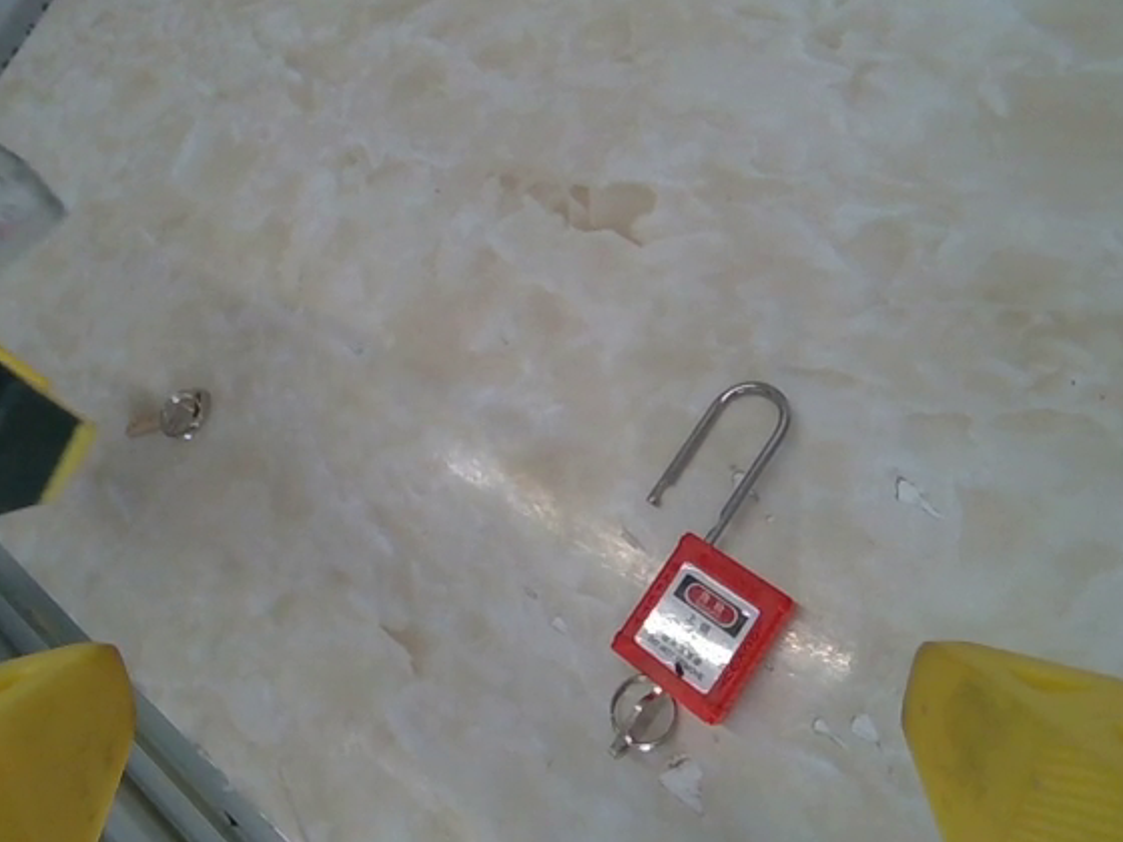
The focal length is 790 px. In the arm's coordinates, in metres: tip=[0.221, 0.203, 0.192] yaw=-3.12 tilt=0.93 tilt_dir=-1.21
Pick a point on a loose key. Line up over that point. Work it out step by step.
Loose key: pixel (179, 413)
Spot straight below the gripper: (739, 706)
Offset right in the picture ~ -0.254 m
Offset up in the picture ~ 0.135 m
Picture right, in the arm's axes = (cos(yaw), sin(yaw)) = (cos(-3.12), sin(-3.12)) = (-1.000, -0.022)
Picture up, in the arm's axes = (-sin(yaw), cos(yaw)) = (0.022, -1.000)
Move = offset right * picture right + offset up * picture up = -0.254 * (-1.000, -0.022) + 0.135 * (0.022, -1.000) = (0.257, -0.129) m
Target = tip + move = (0.221, 0.203) + (0.257, -0.129) = (0.478, 0.074) m
Distance to move = sqrt(0.257**2 + (-0.129)**2) = 0.288 m
Lined up before moving (within 0.02 m)? 0.288 >= 0.02, so no
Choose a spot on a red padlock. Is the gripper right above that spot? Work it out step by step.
Red padlock: pixel (704, 628)
Spot straight below the gripper: (739, 706)
Offset right in the picture ~ -0.008 m
Offset up in the picture ~ 0.022 m
Picture right, in the arm's axes = (cos(yaw), sin(yaw)) = (cos(-3.12), sin(-3.12)) = (-1.000, -0.022)
Picture up, in the arm's axes = (-sin(yaw), cos(yaw)) = (0.022, -1.000)
Move = offset right * picture right + offset up * picture up = -0.008 * (-1.000, -0.022) + 0.022 * (0.022, -1.000) = (0.008, -0.022) m
Target = tip + move = (0.221, 0.203) + (0.008, -0.022) = (0.229, 0.181) m
Distance to move = sqrt(0.008**2 + (-0.022)**2) = 0.023 m
Lined up (within 0.02 m)? 0.023 >= 0.02, so no
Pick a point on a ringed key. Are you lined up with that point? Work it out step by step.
Ringed key: pixel (640, 720)
Spot straight below the gripper: (739, 706)
Offset right in the picture ~ -0.035 m
Offset up in the picture ~ -0.004 m
Picture right, in the arm's axes = (cos(yaw), sin(yaw)) = (cos(-3.12), sin(-3.12)) = (-1.000, -0.022)
Picture up, in the arm's axes = (-sin(yaw), cos(yaw)) = (0.022, -1.000)
Move = offset right * picture right + offset up * picture up = -0.035 * (-1.000, -0.022) + (-0.004) * (0.022, -1.000) = (0.035, 0.005) m
Target = tip + move = (0.221, 0.203) + (0.035, 0.005) = (0.256, 0.208) m
Distance to move = sqrt(0.035**2 + 0.005**2) = 0.035 m
Lined up (within 0.02 m)? 0.035 >= 0.02, so no
